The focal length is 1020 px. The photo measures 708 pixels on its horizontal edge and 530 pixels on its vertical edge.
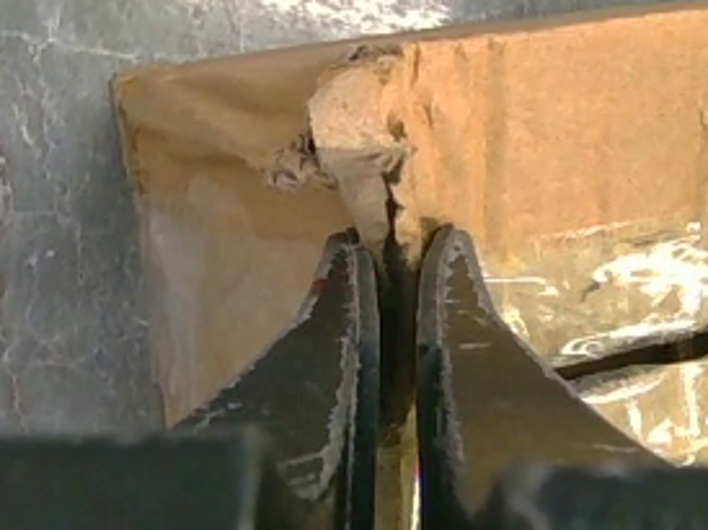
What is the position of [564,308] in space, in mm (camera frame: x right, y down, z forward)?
(32, 6, 152)

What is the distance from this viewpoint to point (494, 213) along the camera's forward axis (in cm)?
14.4

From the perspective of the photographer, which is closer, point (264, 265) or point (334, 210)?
point (334, 210)

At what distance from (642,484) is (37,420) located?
0.797 feet

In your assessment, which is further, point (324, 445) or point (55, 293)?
point (55, 293)

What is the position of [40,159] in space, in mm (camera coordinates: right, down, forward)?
(-77, -26, 252)

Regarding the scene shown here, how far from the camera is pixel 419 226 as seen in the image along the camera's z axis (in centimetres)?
13.6

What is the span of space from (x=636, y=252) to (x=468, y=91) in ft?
0.129

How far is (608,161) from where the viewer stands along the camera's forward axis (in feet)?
0.487

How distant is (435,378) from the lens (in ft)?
0.313

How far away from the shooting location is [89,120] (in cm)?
25.5

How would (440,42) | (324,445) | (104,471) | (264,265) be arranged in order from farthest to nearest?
(264,265)
(440,42)
(324,445)
(104,471)

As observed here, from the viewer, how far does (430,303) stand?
11.8 cm

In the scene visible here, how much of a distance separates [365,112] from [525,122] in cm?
3.0

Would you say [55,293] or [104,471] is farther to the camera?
[55,293]

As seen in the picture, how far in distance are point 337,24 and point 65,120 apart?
0.247 feet

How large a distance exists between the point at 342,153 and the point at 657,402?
2.65 inches

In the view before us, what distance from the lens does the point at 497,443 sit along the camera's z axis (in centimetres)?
8.0

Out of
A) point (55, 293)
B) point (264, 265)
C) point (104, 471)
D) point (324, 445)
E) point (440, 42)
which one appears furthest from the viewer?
point (55, 293)

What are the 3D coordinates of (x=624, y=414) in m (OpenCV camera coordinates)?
(0.041, 0.022, 0.154)

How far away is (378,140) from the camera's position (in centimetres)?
12.4

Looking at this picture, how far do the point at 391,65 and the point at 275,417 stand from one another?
5.5 centimetres

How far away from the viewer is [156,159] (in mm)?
222
